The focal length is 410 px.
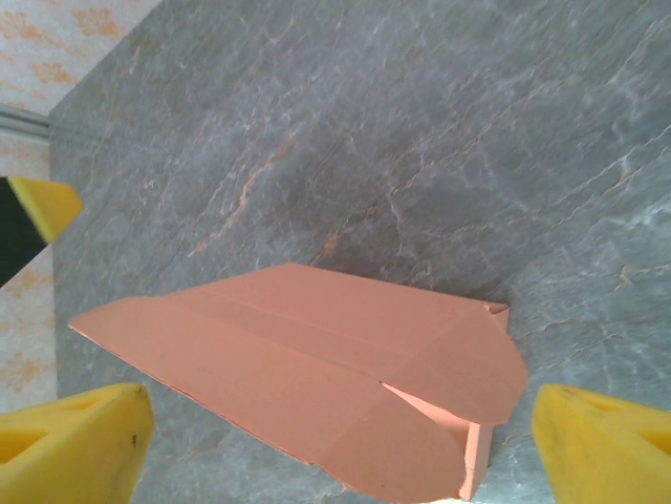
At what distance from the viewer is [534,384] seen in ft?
0.767

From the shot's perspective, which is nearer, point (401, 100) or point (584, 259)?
point (584, 259)

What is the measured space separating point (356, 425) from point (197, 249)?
34.2cm

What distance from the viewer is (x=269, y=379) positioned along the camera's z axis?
0.145 m

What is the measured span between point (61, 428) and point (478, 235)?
234 millimetres

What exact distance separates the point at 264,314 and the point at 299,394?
0.076 metres

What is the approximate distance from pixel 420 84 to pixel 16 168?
0.701 meters

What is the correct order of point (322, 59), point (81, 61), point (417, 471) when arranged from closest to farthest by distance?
point (417, 471) < point (322, 59) < point (81, 61)

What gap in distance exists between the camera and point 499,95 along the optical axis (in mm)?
253

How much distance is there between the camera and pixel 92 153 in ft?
1.898

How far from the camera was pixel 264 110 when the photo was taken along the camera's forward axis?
375mm

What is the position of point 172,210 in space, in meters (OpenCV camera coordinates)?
(-0.186, -0.042, 0.455)

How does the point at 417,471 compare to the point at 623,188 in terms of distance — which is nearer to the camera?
the point at 417,471

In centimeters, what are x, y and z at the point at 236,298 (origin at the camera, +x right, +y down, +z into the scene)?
(-5.8, 2.8, 23.0)

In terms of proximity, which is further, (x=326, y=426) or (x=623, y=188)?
(x=623, y=188)

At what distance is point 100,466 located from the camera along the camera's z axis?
0.076 meters

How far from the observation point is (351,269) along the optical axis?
31.1 centimetres

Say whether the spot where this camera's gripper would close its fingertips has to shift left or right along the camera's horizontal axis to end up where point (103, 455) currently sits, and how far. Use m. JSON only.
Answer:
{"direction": "left", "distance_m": 0.045}

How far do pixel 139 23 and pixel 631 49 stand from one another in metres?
0.540

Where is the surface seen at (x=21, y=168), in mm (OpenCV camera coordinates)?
(-527, -132, 672)

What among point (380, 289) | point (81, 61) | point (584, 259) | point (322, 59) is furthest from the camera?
point (81, 61)

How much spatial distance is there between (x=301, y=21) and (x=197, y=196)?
0.199 m

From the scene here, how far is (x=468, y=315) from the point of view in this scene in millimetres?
216

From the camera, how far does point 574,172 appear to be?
0.746ft

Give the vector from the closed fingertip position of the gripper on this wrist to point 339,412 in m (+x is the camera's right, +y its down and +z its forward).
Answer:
(-0.001, 0.016, 0.035)

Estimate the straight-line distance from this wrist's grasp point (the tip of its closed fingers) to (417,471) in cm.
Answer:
4.5

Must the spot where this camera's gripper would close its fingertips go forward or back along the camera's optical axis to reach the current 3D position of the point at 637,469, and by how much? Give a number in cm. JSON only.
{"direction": "back", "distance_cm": 3.1}
